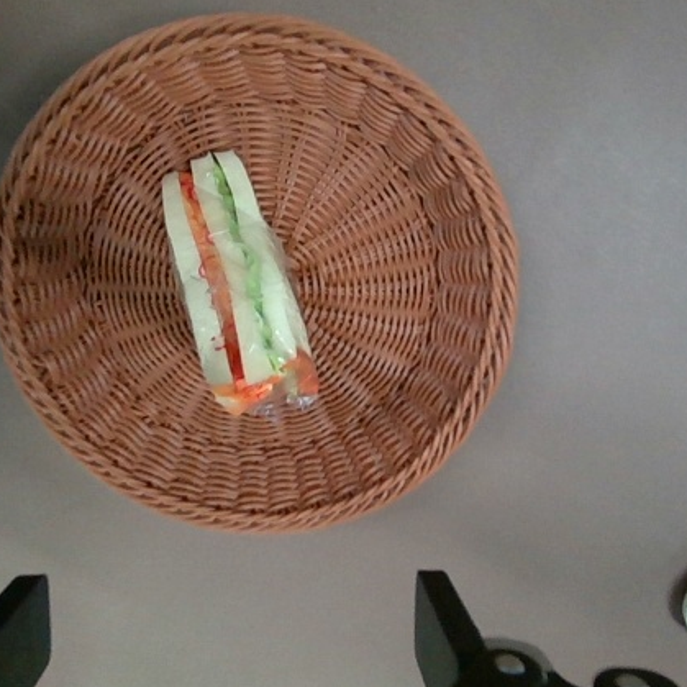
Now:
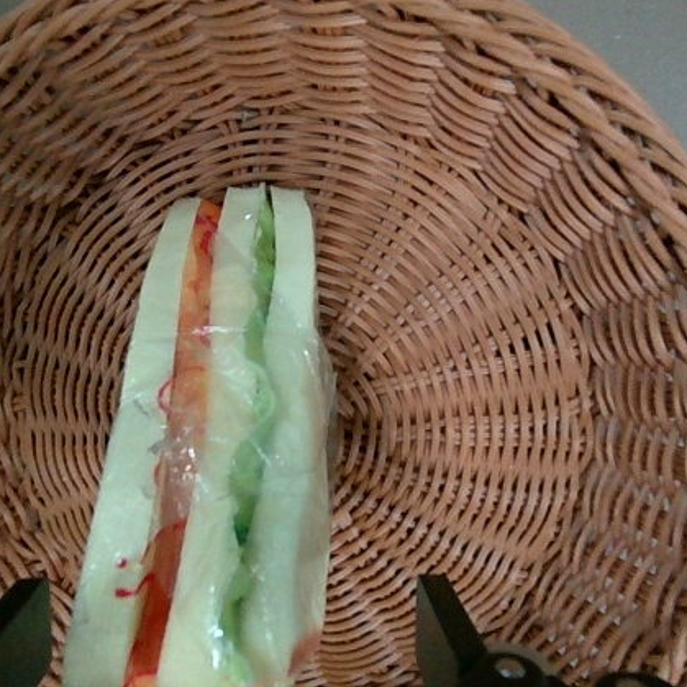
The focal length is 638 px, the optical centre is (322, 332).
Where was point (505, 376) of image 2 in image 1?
[375, 218]
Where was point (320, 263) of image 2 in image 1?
[255, 187]
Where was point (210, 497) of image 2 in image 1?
[240, 302]
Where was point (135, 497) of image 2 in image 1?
[208, 313]
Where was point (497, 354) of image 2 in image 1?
[366, 207]
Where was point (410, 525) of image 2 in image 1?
[350, 317]
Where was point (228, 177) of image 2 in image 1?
[188, 154]
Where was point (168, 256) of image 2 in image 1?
[173, 207]
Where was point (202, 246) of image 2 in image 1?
[189, 196]
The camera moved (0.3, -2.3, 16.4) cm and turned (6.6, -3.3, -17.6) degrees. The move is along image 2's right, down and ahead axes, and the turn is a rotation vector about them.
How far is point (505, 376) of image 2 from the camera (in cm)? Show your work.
Same point in image 1: (375, 218)
Lens distortion: small
Without the rotation = (375, 218) rotated by (-6.6, 3.3, 17.6) degrees = (432, 318)
Parallax in x = 432 - 505 = -73 px
Pixels from centre = 432 - 322 = 110 px
Depth = (focal length * move right - pixels from centre * move ahead) / parallax = (638 * 0.3 - 110 * 16.4) / (-73) = (191.4 - 1804) / (-73) = -1612.6 / (-73) = 22.1 cm
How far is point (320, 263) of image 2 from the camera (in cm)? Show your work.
Same point in image 1: (255, 187)
Lens distortion: small
Without the rotation = (255, 187) rotated by (-6.6, 3.3, 17.6) degrees = (327, 254)
Parallax in y = 254 - 263 = -9 px, too small to triangulate
Depth ~ 21.8 cm
